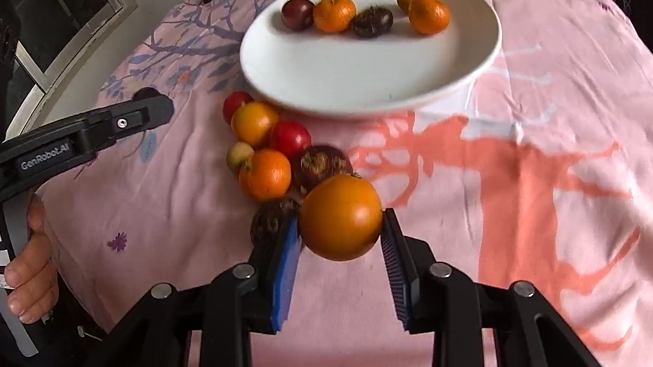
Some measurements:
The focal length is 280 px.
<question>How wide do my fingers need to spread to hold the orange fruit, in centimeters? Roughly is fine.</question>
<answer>Probably around 3 cm.</answer>
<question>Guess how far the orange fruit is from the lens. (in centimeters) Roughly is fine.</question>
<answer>Maybe 10 cm.</answer>
